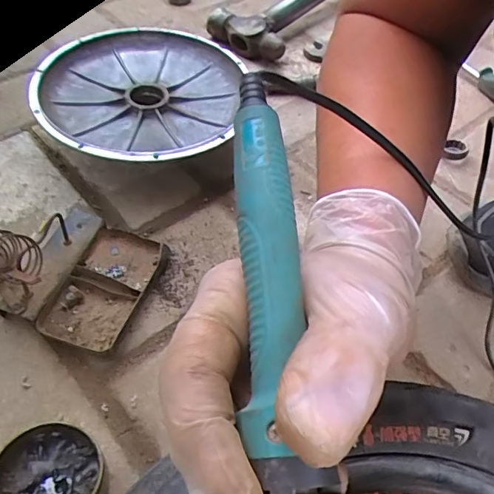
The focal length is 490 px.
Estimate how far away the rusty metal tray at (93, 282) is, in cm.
40.2
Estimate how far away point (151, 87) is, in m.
0.476
